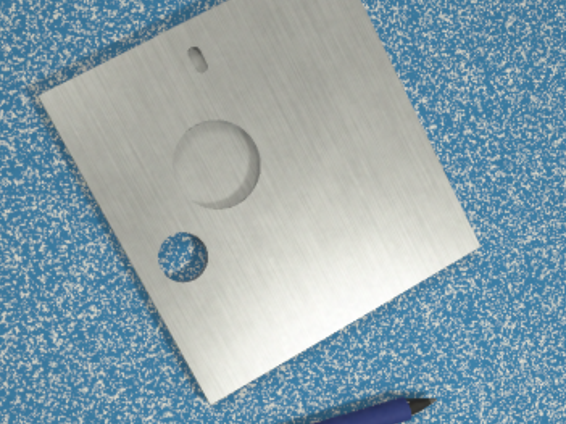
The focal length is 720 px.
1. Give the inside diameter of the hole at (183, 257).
1.2 in
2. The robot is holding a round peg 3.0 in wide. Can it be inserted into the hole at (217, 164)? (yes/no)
no
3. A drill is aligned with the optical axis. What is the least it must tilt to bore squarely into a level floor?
15°
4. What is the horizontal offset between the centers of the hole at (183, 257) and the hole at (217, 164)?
2.3 in
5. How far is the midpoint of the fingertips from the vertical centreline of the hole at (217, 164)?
3.8 in
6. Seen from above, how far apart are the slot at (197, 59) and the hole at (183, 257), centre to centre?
4.5 in
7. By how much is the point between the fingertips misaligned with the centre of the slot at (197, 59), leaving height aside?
6.0 in
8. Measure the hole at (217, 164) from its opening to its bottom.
0.3 in
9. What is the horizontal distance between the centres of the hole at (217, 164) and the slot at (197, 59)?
2.4 in
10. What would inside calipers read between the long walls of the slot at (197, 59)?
0.3 in
